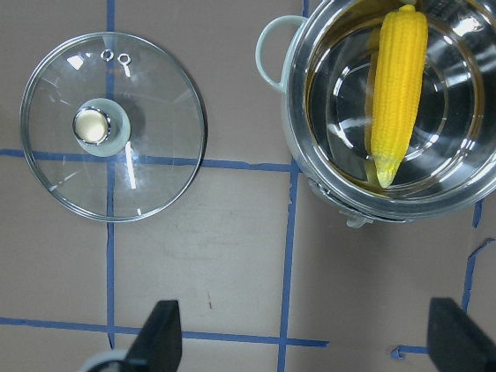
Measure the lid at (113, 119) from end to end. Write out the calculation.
Actual span ≈ 23.8 cm
Opposite edges: (113, 33), (113, 221)
Span in the image = 221 - 33 = 188 px
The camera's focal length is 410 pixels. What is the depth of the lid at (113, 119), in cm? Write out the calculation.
Depth = focal length * actual span / span in the image = 410 * 23.8 / 188 = 51.9 cm
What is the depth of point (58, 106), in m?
0.53
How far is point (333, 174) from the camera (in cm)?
39.8
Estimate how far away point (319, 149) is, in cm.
39.8
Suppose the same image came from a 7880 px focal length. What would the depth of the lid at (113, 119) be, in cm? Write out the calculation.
Depth = focal length * actual span / span in the image = 7880 * 23.8 / 188 = 997.6 cm
